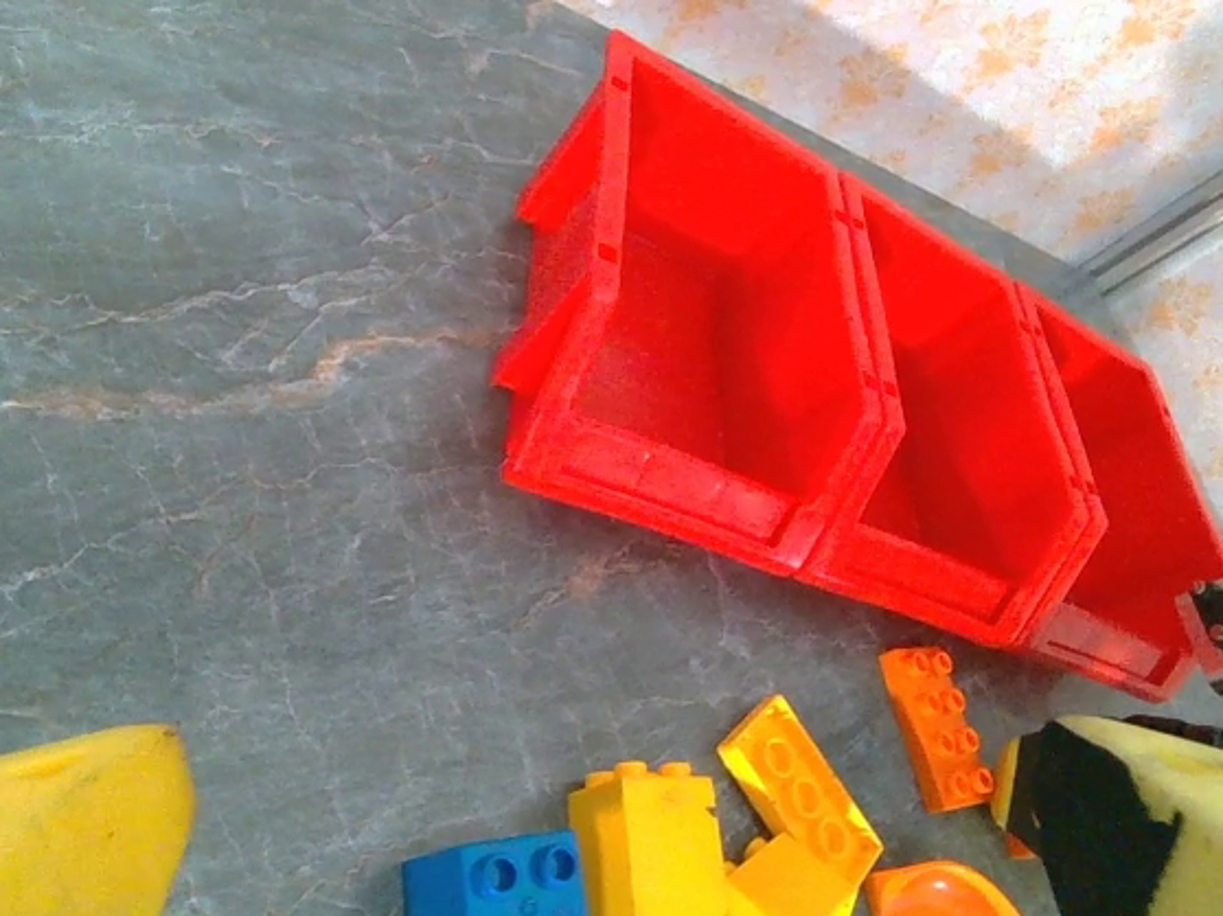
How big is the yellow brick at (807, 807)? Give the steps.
Physical size ≈ 6.6 cm
Opposite edges: (746, 719), (860, 882)
Size in pixels = √((860 − 746)² + (882 − 719)²) = 199 px
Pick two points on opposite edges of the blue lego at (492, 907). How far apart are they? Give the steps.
Physical size ≈ 4.6 cm
Opposite edges: (406, 915), (583, 899)
Size in pixels = √((583 − 406)² + (915 − 899)²) = 178 px
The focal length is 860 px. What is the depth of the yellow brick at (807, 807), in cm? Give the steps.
Depth = focal length × physical size ÷ size in pixels = 860 × 6.6 ÷ 199 = 28.5 cm
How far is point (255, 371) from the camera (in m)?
0.271
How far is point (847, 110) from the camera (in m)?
0.606
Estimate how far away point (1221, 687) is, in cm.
30.9
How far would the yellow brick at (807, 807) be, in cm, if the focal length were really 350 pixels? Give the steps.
Depth = focal length × physical size ÷ size in pixels = 350 × 6.6 ÷ 199 = 11.6 cm
